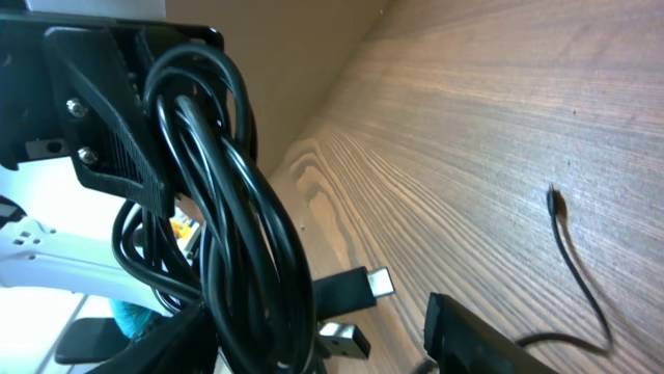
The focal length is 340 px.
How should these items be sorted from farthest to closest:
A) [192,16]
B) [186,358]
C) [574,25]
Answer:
[192,16], [574,25], [186,358]

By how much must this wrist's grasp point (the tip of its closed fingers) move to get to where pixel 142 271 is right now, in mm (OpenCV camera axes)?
(-74, -1, 39)

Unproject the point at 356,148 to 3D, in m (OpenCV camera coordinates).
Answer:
(0.050, -0.068, 0.600)

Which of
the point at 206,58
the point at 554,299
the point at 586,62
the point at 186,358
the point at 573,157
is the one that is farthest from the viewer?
the point at 586,62

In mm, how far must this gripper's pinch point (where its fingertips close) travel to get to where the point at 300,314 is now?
10

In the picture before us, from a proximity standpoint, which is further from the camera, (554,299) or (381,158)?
(381,158)

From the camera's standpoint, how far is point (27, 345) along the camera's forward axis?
95.55 inches

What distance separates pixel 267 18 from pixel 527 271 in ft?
2.600

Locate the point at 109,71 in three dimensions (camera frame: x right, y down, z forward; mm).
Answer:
(-77, -40, 116)

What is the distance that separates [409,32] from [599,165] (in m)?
0.511

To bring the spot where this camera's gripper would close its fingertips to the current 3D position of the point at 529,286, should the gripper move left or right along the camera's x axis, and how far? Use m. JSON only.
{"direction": "right", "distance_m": 0.152}

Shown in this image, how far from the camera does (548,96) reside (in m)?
0.324

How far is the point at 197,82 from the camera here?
10.5 cm

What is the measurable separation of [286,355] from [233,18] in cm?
86.7

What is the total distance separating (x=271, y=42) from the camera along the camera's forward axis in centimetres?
83.4

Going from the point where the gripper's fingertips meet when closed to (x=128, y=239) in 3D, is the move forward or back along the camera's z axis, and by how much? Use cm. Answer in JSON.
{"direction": "forward", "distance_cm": 4.7}

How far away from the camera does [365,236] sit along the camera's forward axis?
1.474ft

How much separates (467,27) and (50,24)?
52.5 centimetres

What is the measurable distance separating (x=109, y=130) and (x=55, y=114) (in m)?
0.031

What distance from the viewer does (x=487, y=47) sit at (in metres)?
0.442

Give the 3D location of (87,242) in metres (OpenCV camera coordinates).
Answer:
(-0.265, 0.062, 0.366)

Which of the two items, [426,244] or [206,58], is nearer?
[206,58]

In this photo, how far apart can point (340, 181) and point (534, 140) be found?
32.5 cm

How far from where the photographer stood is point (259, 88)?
2.835 ft

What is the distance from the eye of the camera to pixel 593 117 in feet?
0.907

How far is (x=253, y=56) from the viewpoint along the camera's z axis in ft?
2.745

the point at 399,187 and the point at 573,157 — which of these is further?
the point at 399,187
